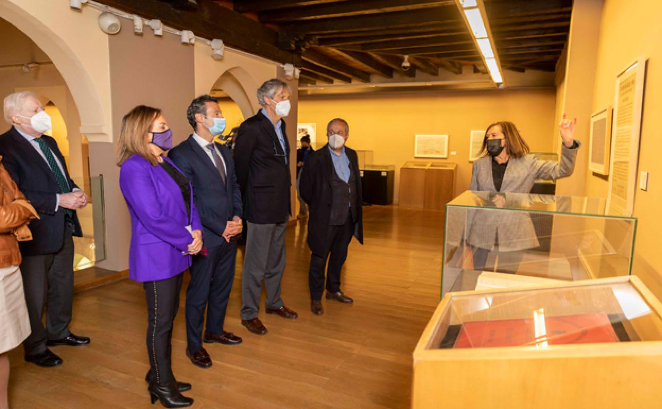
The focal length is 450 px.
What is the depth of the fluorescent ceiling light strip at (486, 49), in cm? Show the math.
Edge pixels: (482, 38), (488, 58)
Real span ≈ 29.1 cm
Span in the image = sqrt((488 - 482)^2 + (58 - 38)^2) = 21 px
Depth = focal length * real span / span in the image = 450 * 29.1 / 21 = 623.6 cm
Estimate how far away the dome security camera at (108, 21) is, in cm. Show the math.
Edge pixels: (97, 23), (121, 23)
Real span ≈ 23.5 cm
Span in the image = 121 - 97 = 24 px
Depth = focal length * real span / span in the image = 450 * 23.5 / 24 = 440.6 cm
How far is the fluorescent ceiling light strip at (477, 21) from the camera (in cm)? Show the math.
Edge pixels: (470, 8), (481, 38)
Real span ≈ 35.1 cm
Span in the image = sqrt((481 - 470)^2 + (38 - 8)^2) = 32 px
Depth = focal length * real span / span in the image = 450 * 35.1 / 32 = 493.6 cm
